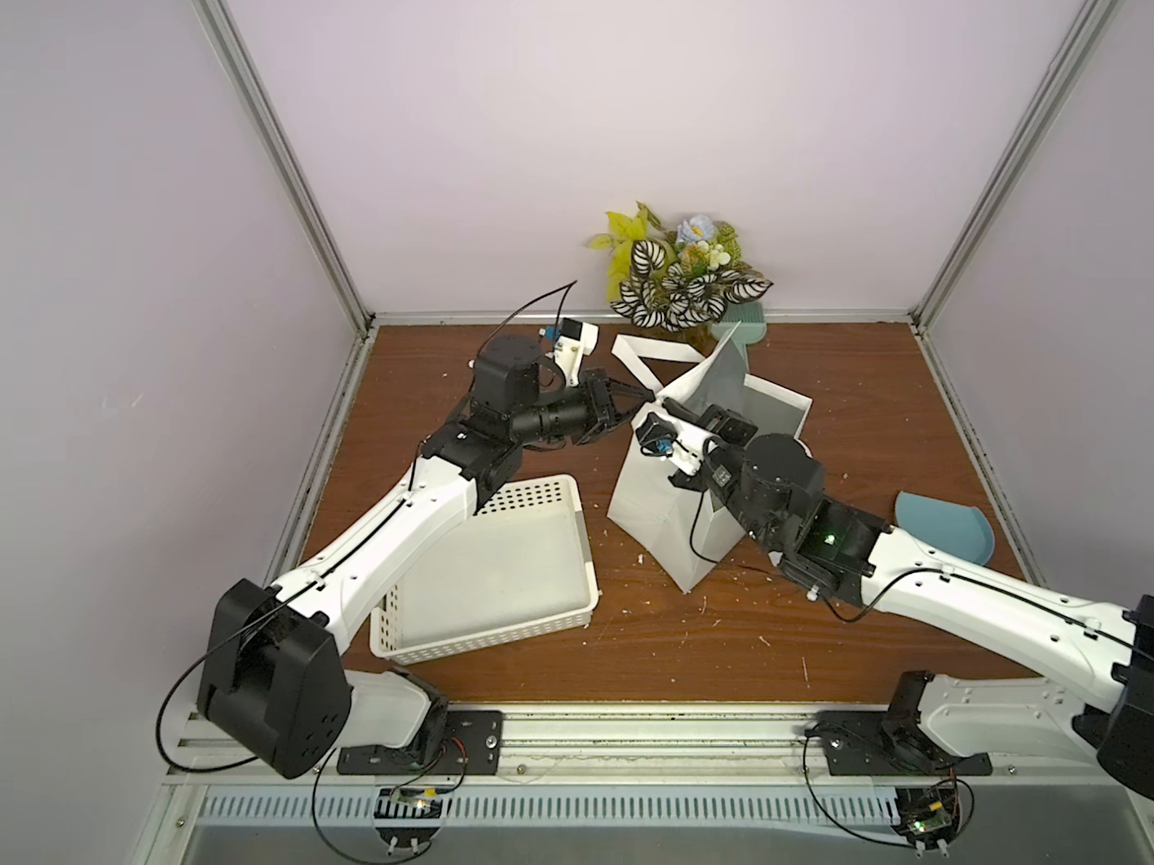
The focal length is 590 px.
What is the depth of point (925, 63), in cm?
135.3
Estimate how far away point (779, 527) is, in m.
0.567
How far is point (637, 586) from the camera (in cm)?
88.1
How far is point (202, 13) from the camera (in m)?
0.792
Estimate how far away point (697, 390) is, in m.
0.781
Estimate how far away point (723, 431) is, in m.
0.627
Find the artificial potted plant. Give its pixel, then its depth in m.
(683, 278), 0.947 m
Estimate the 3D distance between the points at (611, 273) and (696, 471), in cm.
50.6
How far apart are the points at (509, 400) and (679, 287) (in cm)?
44.2
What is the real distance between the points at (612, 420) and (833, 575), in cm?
27.5
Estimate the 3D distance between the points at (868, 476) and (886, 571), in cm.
52.4
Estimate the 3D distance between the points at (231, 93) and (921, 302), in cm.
128.8
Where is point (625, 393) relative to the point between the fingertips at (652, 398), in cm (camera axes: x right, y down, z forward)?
-3.4, -0.7, -1.4
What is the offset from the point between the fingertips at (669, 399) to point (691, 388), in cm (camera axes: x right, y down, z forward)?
3.3, -1.2, 5.2
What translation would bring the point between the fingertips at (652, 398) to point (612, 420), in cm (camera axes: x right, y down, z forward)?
-5.0, 2.3, -5.5
